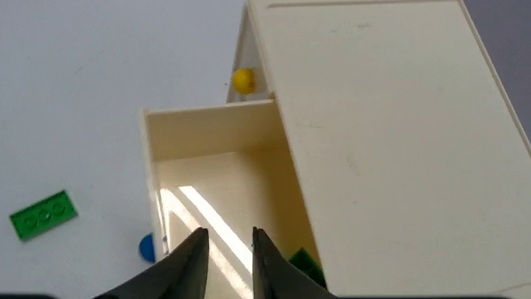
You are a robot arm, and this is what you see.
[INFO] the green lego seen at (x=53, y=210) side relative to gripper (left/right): left
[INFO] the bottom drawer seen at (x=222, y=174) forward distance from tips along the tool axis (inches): 4
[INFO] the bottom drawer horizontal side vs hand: left
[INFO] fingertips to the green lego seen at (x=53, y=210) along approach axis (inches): 6
